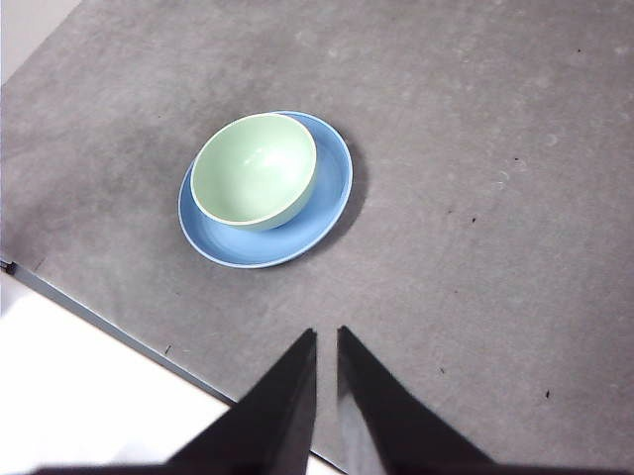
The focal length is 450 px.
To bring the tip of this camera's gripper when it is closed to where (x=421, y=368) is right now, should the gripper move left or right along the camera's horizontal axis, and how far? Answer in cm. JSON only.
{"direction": "right", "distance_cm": 8.3}

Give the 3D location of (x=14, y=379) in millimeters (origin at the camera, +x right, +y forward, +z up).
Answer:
(-331, 477, -154)

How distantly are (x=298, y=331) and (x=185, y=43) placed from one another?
1.587 ft

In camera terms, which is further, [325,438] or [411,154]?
[411,154]

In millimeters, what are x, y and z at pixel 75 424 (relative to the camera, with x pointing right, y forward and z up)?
(-244, 439, -184)

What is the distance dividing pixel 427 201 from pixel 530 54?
220mm

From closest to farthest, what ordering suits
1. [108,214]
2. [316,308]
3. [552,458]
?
1. [552,458]
2. [316,308]
3. [108,214]

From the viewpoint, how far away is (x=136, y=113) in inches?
24.51

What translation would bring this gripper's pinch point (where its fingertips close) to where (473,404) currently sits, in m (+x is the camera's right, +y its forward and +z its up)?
(0.120, 0.243, -0.108)

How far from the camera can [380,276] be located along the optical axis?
1.419 feet

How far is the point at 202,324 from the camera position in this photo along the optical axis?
456mm

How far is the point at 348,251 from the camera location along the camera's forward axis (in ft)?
1.49

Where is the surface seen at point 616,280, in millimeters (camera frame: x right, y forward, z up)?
(249, 382, -38)

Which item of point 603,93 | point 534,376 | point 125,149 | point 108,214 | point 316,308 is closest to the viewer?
point 534,376

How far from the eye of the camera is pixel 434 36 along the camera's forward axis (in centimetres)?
55.7

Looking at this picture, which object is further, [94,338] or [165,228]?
[165,228]

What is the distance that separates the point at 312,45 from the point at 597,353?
0.49 metres

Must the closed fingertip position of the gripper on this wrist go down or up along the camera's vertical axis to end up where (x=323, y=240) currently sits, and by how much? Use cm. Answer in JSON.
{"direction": "up", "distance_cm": 2.4}

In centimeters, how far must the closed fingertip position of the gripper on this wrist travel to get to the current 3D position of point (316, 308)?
31.4

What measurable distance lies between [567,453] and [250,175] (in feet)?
1.29

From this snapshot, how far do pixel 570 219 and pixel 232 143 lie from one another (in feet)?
1.15

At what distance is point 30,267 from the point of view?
0.54 metres

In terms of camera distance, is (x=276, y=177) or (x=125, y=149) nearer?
(x=276, y=177)

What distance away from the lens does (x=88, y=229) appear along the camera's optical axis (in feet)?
1.80

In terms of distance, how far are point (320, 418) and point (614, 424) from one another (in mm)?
229

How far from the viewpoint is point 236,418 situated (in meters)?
0.08

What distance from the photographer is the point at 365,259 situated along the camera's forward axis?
1.458ft
